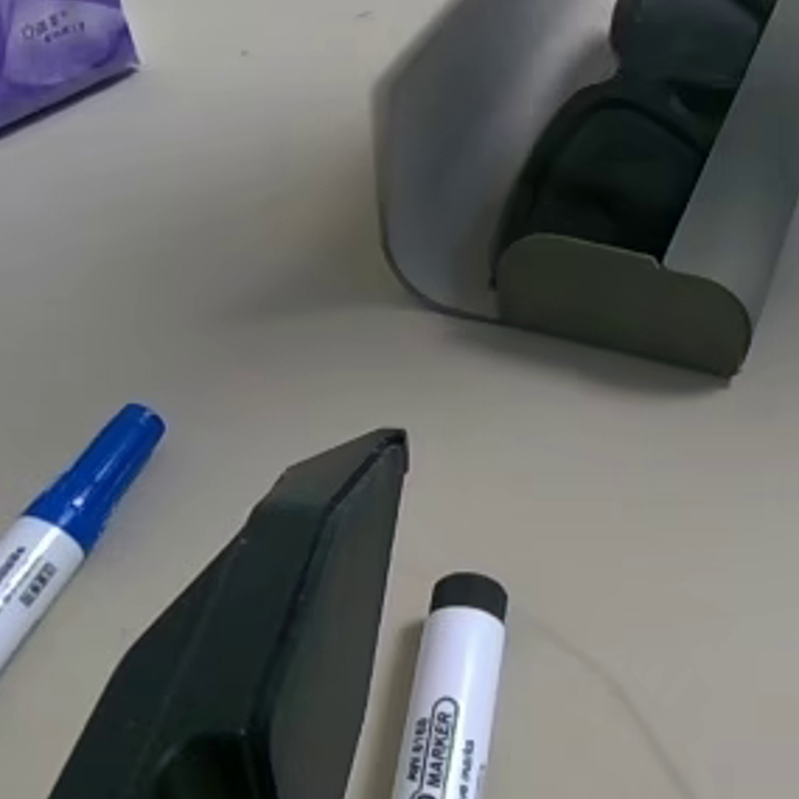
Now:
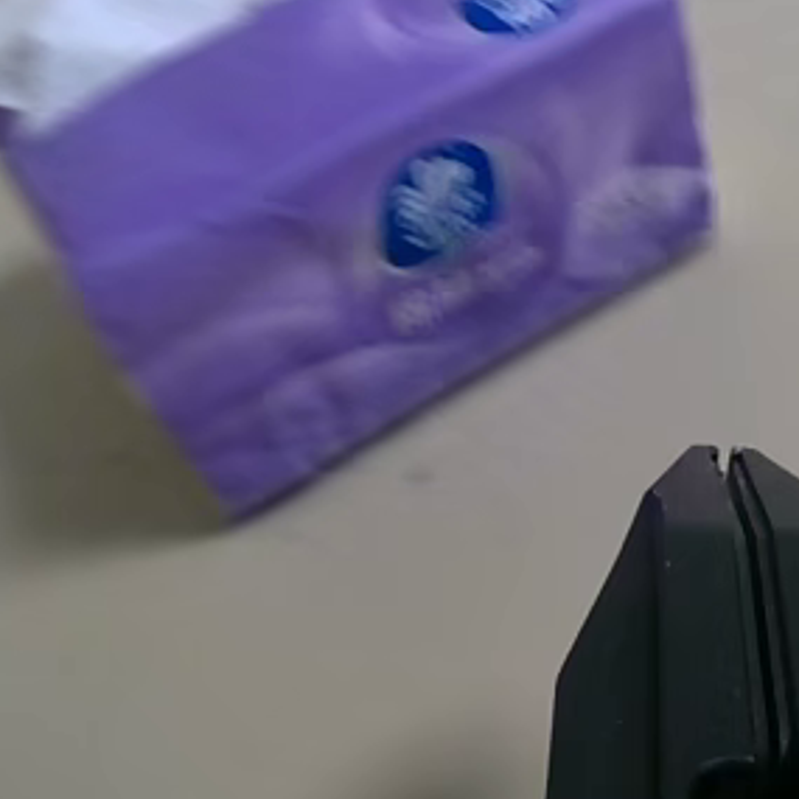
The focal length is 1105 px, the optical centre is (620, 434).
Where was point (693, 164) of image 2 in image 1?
[108, 2]
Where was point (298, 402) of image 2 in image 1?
out of view
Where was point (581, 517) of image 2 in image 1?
[28, 235]
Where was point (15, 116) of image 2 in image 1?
out of view
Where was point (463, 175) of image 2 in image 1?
out of view
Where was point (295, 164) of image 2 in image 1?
out of view
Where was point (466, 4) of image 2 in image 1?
out of view
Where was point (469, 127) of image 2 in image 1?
out of view
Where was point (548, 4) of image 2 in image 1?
out of view
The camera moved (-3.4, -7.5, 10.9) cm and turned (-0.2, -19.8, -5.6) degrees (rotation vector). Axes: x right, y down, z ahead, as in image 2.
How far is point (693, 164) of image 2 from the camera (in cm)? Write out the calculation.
Match in image 1: (108, 2)
Lens distortion: small
Without the rotation = (108, 2) rotated by (0.2, 19.8, 5.6) degrees = (561, 8)
Disparity in y = 8 - 164 = -156 px
Pixels from centre = 8 - 434 = -426 px
Depth = (focal length · move down - pixels from centre · move ahead) / disparity = (1105 · (-7.5) - (-426) · 10.9) / (-156) = (-8287.5 - (-4643.4)) / (-156) = -3644.1 / (-156) = 23.4 cm
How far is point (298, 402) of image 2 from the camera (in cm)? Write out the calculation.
Match in image 1: out of view, so can't triangulate
Depth ≈ 19.5 cm
